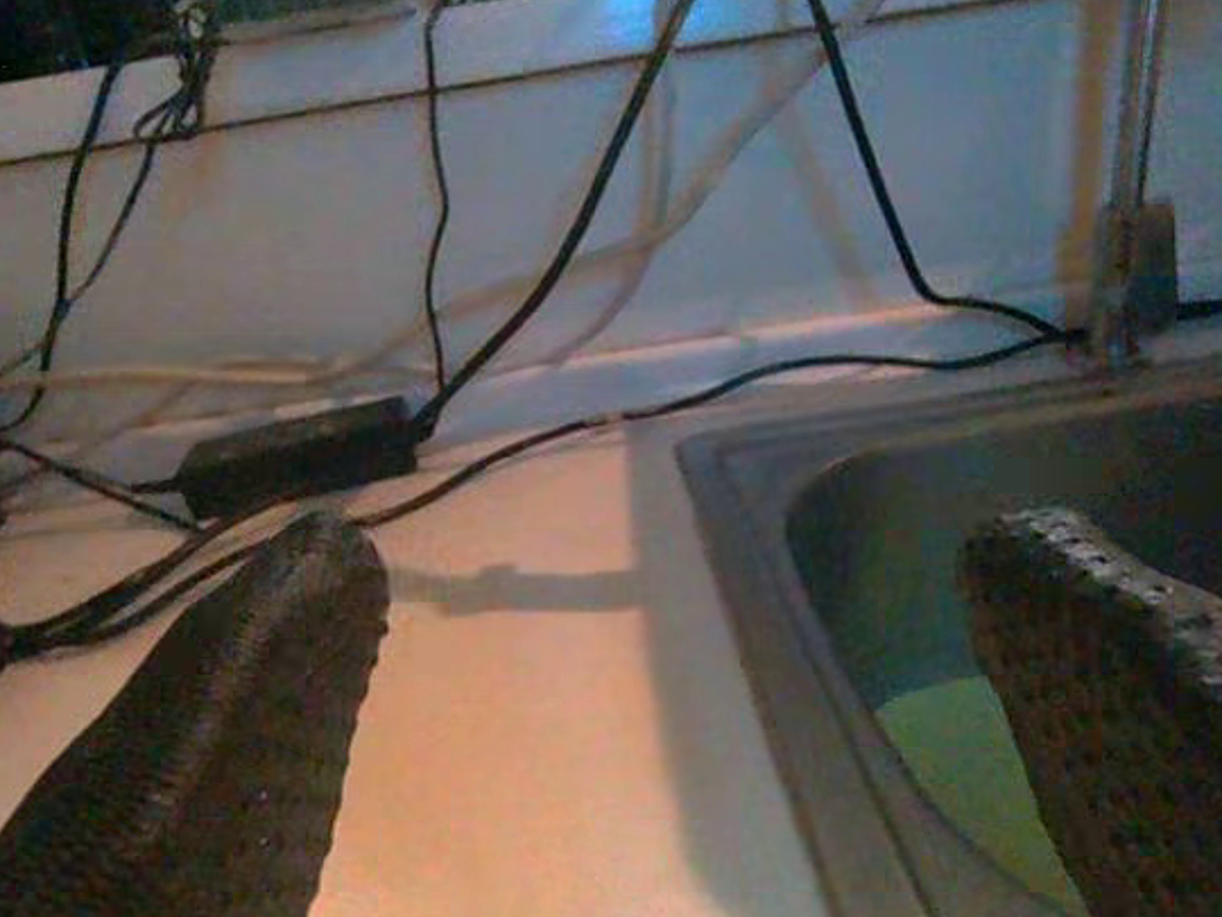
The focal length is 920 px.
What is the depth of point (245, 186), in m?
0.496
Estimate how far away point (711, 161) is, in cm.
50.0
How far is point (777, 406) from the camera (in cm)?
53.8
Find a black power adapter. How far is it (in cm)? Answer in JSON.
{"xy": [295, 451], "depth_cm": 50.9}
